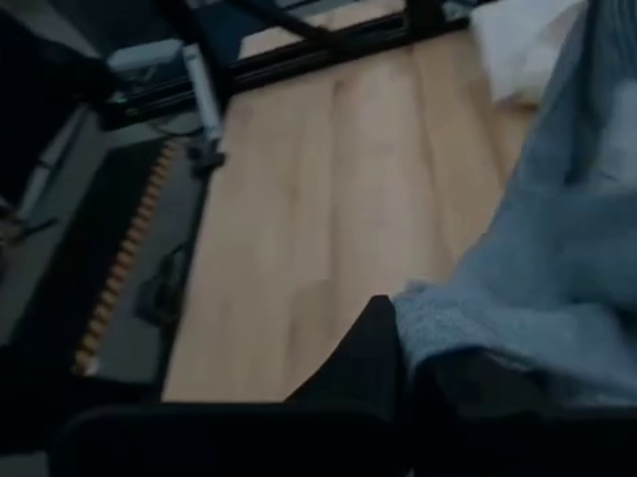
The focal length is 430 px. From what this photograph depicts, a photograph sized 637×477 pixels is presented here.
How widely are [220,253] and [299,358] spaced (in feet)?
0.652

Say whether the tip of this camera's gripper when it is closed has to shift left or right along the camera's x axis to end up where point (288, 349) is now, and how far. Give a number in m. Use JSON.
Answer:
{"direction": "left", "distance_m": 0.050}

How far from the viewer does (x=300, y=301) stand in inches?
19.46

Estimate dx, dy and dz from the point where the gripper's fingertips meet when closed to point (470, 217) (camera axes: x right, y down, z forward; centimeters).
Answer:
(15.2, -4.2, 36.1)

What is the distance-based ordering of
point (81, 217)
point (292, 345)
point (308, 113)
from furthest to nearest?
point (81, 217), point (308, 113), point (292, 345)

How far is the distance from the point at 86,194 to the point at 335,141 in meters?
2.124

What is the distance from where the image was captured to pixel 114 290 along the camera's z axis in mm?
1851

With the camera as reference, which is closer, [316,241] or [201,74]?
[316,241]

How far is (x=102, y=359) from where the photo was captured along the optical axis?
1.657 m

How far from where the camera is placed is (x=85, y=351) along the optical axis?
171.2 centimetres

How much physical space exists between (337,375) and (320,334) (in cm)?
40.5

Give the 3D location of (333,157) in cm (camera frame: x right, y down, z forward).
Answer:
(2.3, -11.5, 60.6)

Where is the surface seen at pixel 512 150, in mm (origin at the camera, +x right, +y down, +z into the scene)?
(235, -106, 498)

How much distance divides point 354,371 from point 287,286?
450mm

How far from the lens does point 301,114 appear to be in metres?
0.686

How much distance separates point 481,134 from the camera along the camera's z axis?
52.8 cm

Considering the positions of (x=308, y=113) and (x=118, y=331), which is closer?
(x=308, y=113)

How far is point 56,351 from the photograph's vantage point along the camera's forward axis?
1767 millimetres

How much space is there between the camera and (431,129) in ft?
1.854

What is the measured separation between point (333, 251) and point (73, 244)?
6.600 ft

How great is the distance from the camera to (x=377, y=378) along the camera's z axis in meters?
0.065

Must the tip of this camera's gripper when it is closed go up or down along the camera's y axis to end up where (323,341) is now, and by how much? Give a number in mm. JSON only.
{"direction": "down", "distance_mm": 91}

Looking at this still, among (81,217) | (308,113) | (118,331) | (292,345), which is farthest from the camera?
(81,217)

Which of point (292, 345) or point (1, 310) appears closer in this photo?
point (292, 345)

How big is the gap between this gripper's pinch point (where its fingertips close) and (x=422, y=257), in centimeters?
37.0

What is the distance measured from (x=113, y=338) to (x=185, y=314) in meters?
1.339

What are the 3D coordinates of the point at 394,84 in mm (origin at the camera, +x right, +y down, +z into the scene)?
(117, -235, 643)
